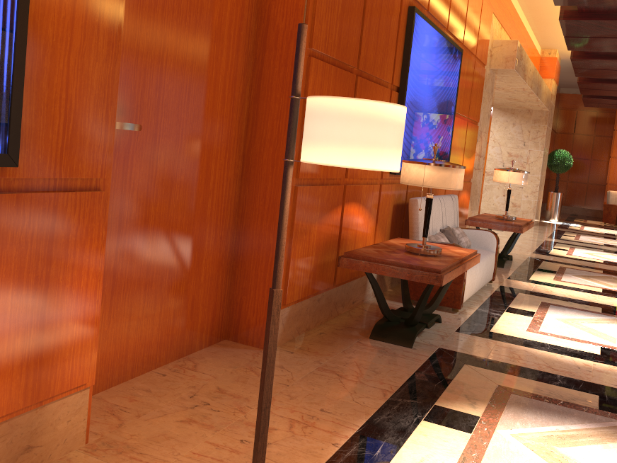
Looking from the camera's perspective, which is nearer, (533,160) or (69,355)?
(69,355)

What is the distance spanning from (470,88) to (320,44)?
4.61 m

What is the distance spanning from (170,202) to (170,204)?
1 cm

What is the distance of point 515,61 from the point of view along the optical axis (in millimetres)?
9003

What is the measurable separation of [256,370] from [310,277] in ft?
2.83

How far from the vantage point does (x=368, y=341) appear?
4.38 metres

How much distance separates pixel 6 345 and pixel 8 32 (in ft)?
3.31

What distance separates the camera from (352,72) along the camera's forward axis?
14.6 feet

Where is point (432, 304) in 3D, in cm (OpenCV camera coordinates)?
(97, 56, 489)

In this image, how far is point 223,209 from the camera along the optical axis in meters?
3.85

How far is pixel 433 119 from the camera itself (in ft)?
20.8

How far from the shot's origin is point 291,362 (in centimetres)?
380

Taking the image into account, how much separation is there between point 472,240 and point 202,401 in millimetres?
4546

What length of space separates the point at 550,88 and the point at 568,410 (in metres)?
12.6

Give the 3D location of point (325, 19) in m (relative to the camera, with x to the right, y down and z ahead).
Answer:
(0.11, -1.33, 3.88)

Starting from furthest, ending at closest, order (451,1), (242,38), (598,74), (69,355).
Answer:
(598,74), (451,1), (242,38), (69,355)

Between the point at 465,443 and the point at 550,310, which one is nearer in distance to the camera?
the point at 465,443

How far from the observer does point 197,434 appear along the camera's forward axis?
279 centimetres

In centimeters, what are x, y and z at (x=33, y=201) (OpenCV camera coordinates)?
(-92, -10, 211)

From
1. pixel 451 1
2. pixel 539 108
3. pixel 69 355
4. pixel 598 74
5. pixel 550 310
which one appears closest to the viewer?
pixel 69 355

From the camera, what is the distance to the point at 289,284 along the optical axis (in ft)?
13.1

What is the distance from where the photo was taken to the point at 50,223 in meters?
2.19

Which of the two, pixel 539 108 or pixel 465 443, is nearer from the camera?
pixel 465 443
